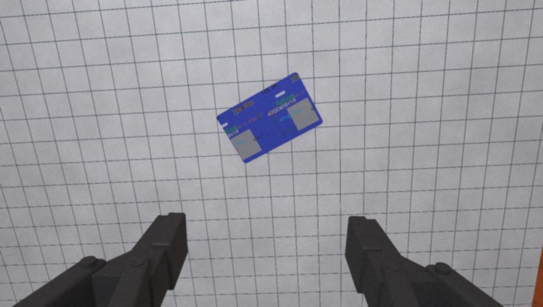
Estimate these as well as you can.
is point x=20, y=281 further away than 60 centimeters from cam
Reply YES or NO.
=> NO
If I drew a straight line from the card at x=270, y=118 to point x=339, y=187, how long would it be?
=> approximately 9.7 centimeters
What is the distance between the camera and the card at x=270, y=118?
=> approximately 33.8 centimeters
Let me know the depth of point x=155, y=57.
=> approximately 32.7 centimeters
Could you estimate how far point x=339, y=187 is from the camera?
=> approximately 35.7 centimeters
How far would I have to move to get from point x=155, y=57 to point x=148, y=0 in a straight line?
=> approximately 4.8 centimeters
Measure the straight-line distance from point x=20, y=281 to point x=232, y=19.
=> approximately 36.9 centimeters
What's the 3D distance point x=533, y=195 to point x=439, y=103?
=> approximately 13.5 centimeters
